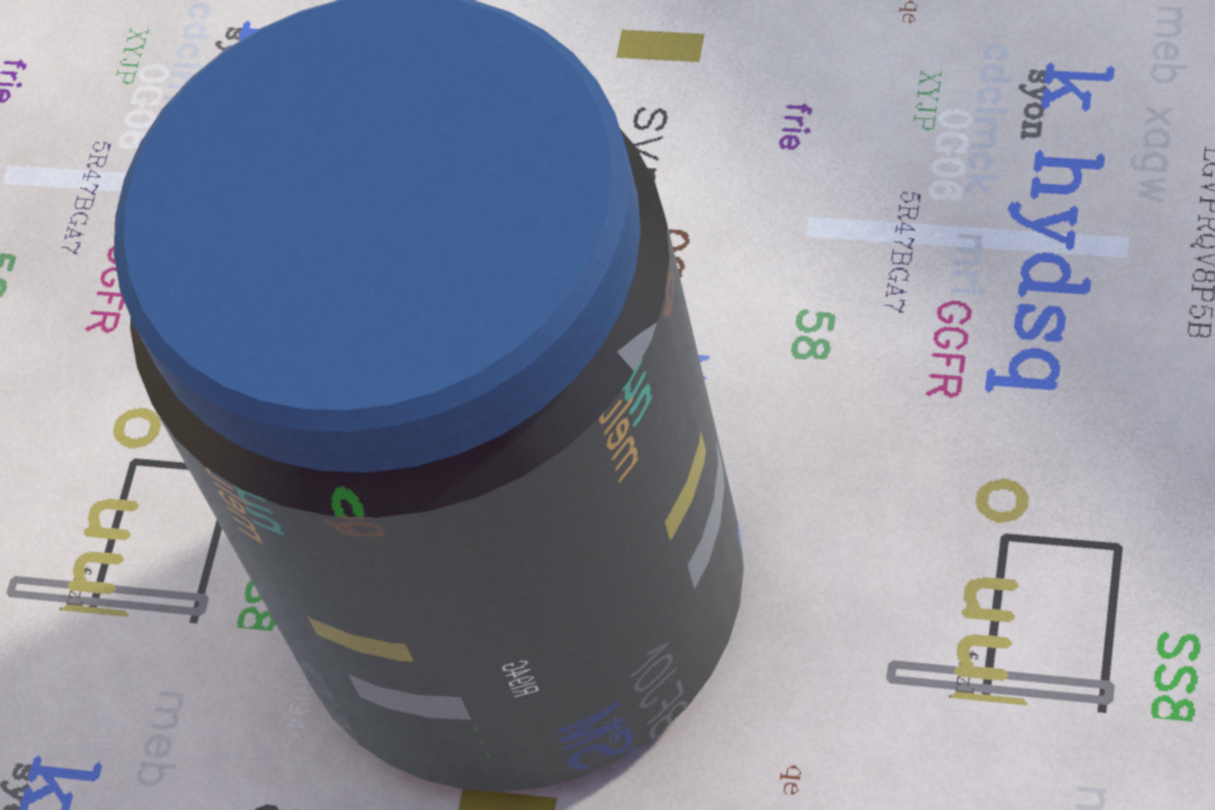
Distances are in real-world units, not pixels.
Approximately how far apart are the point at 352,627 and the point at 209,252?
64 millimetres

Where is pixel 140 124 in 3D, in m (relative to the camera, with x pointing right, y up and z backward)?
(-0.088, 0.053, -0.556)

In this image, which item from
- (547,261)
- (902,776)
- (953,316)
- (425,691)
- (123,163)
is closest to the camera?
(547,261)

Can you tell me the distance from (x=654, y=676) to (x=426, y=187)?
0.335 ft

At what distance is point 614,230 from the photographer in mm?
383

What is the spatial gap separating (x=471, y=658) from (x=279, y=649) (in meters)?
0.077

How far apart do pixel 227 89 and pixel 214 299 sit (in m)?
0.034

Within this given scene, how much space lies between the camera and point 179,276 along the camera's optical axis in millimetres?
388

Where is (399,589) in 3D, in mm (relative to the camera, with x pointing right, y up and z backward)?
(-29, -26, -408)

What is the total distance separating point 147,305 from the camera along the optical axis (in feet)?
1.269

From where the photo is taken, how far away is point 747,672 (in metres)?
0.481

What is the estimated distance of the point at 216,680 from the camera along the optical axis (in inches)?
19.47

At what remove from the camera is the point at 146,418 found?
52.3 centimetres

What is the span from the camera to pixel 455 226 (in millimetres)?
386

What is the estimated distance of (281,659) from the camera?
495 mm

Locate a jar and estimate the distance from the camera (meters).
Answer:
(438,384), 0.374 meters

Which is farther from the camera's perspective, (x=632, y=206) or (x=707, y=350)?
(x=707, y=350)

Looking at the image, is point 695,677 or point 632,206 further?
point 695,677
